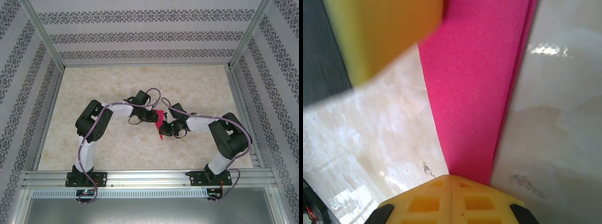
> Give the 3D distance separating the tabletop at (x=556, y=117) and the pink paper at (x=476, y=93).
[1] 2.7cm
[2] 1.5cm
[1]
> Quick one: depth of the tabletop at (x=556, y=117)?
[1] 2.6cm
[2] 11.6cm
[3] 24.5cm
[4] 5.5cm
[4]
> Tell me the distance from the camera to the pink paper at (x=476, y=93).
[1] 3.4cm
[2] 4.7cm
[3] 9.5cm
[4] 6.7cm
[4]
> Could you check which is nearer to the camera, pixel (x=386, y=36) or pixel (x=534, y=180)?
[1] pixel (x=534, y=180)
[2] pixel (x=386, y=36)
[2]
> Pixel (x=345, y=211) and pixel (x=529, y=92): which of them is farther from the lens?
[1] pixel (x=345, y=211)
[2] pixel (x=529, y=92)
[1]
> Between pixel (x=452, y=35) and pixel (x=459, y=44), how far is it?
0.4cm
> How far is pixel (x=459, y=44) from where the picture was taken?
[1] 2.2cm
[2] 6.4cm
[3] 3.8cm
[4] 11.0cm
[2]
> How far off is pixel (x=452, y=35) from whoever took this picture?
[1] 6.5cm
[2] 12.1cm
[1]
